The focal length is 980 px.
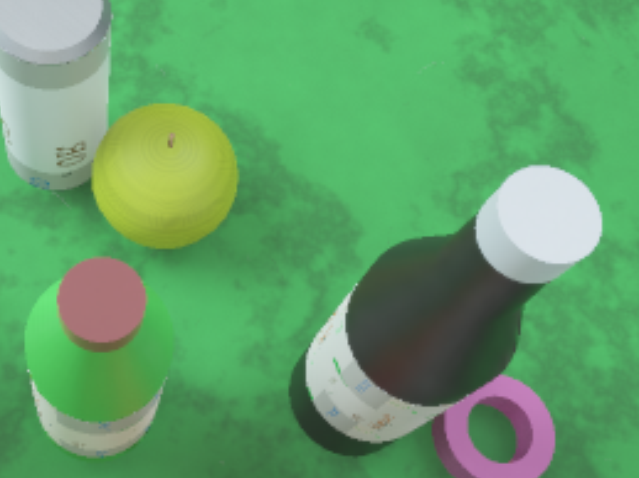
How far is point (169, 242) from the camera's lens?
0.469 meters

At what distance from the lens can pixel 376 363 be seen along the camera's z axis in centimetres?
36.7

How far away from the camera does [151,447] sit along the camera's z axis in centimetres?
46.6

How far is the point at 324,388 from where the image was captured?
429mm

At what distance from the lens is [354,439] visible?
45.2cm

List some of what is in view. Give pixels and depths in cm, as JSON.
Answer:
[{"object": "can", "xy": [50, 70], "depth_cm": 38.9}, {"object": "bottle", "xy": [97, 358], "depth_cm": 33.5}]
